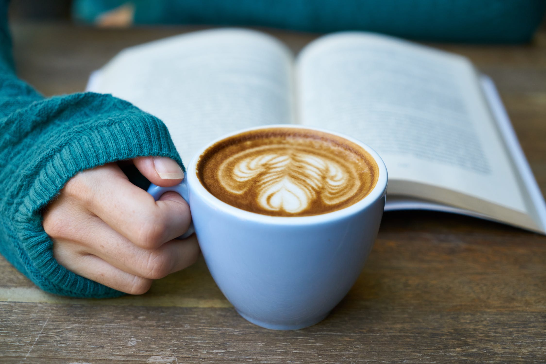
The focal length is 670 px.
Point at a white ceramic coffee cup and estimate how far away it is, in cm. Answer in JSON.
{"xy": [283, 249], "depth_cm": 31.0}
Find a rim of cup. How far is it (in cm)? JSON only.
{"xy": [290, 220], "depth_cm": 30.5}
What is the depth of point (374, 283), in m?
0.390
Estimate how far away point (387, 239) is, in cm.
43.2
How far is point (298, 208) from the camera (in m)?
0.324
